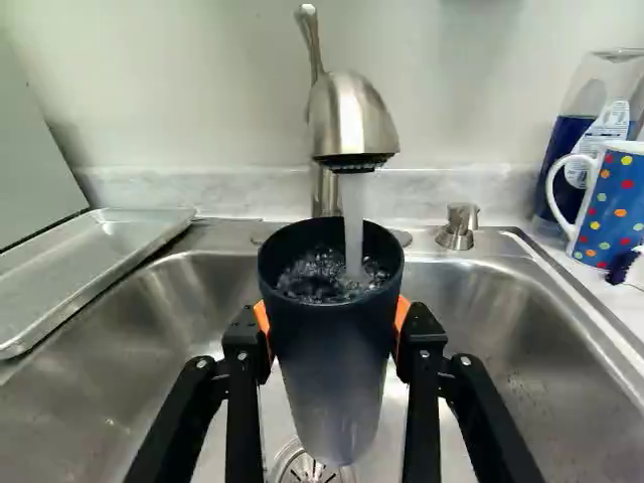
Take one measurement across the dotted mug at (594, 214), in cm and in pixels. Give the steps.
Physical span ≈ 13.4 cm
Opposite edges: (594, 158), (594, 266)
Apparent span = 266 − 158 = 108 px
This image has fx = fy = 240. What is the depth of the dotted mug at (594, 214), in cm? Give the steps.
Distance = focal length × physical span / apparent span = 240 × 13.4 / 108 = 29.8 cm
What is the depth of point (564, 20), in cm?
29.8
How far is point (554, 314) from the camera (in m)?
0.261
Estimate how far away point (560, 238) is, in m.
0.358
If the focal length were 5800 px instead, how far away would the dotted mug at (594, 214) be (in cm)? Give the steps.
Distance = focal length × physical span / apparent span = 5800 × 13.4 / 108 = 719.6 cm
